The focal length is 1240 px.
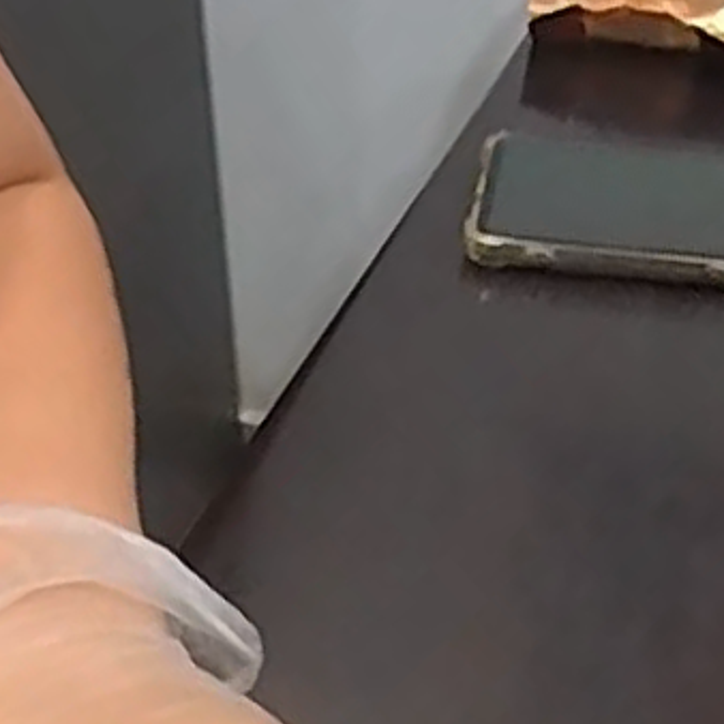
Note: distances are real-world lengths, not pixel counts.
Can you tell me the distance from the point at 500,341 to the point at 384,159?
0.680 m

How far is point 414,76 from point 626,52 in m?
0.503

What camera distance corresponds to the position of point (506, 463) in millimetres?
387

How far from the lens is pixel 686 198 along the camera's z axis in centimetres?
48.6

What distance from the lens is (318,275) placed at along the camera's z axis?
3.706ft

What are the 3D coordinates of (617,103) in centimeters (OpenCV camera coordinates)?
(11.5, -11.5, 55.1)

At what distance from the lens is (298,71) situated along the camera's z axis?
1.072 metres

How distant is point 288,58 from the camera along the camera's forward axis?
3.511ft

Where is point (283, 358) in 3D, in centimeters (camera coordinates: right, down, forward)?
(-7.1, -0.3, 114.9)

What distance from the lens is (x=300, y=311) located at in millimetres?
1142

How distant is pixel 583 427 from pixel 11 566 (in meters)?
0.214

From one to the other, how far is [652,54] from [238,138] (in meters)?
0.608

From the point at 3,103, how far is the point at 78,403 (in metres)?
0.107

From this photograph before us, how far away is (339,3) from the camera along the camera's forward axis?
3.412ft

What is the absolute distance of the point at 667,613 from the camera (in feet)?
1.034

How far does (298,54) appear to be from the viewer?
1.068m

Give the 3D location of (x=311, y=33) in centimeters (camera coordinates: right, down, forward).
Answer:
(-4.1, -27.7, 105.6)
